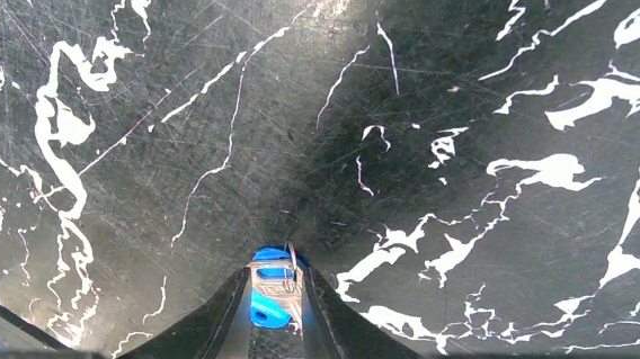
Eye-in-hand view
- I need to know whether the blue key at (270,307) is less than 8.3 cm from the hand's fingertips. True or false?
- true
